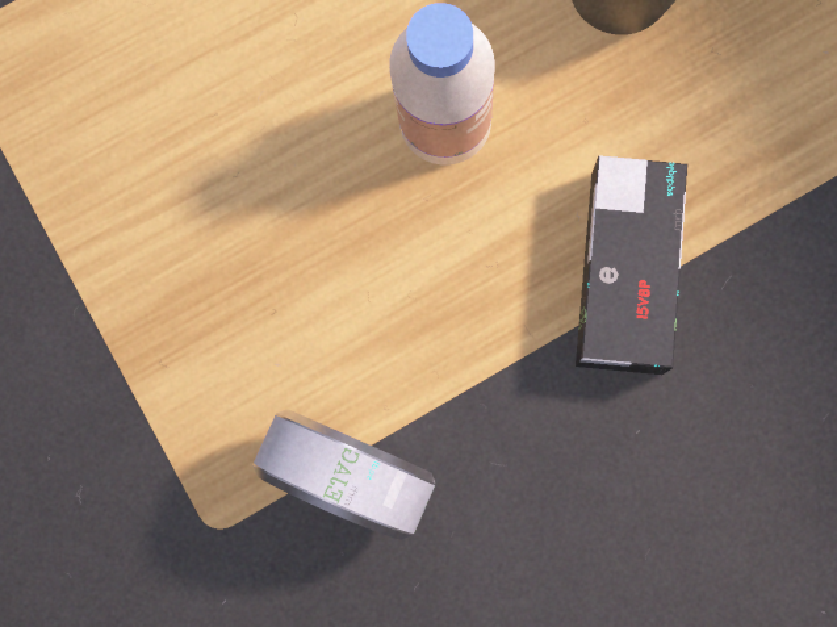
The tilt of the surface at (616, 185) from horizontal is 0°.
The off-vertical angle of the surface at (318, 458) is 77°.
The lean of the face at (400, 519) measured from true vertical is 34°.
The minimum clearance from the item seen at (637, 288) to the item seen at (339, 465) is 9.3 centimetres.
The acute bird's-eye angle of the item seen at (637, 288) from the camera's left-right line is 84°.
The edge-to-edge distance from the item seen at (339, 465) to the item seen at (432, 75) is 15.2 centimetres.
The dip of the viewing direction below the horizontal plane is 81°.
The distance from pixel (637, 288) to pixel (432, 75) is 15.2 centimetres.
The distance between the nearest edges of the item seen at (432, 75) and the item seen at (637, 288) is 5.9 centimetres.
